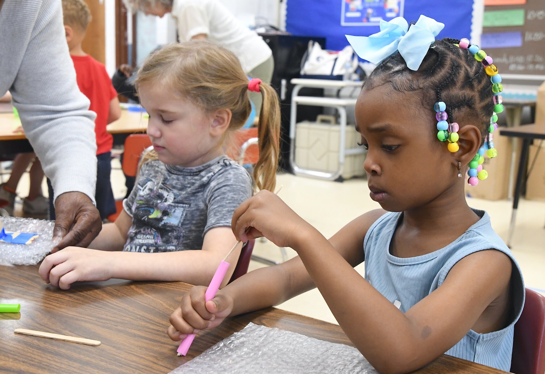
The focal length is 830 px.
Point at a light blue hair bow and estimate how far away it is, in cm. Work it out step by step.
Pixel: (398, 41)
Edges: (353, 48), (442, 28)
Size in the image = sqrt((442 - 353)**2 + (48 - 28)**2) = 91 px
Real size ~ 13.2 cm
Distance = focal length * real size / size in the image = 830 * 13.2 / 91 = 120.4 cm
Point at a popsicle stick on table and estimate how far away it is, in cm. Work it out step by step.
Pixel: (57, 336)
Edges: (15, 331), (99, 344)
Size in the image = sqrt((99 - 15)**2 + (344 - 331)**2) = 85 px
Real size ~ 11.0 cm
Distance = focal length * real size / size in the image = 830 * 11.0 / 85 = 107.4 cm
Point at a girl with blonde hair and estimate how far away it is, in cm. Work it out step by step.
Pixel: (181, 173)
Edges: (131, 278), (237, 60)
Size in the image = sqrt((237 - 131)**2 + (278 - 60)**2) = 242 px
Real size ~ 45.9 cm
Distance = focal length * real size / size in the image = 830 * 45.9 / 242 = 157.4 cm
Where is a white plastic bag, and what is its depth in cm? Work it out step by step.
Pixel: (328, 61)
Edges: (302, 61), (357, 62)
Size in the image = sqrt((357 - 302)**2 + (62 - 61)**2) = 55 px
Real size ~ 32.9 cm
Distance = focal length * real size / size in the image = 830 * 32.9 / 55 = 496.5 cm
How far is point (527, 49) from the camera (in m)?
4.385
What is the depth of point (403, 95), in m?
1.154
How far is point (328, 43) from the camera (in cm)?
541.3
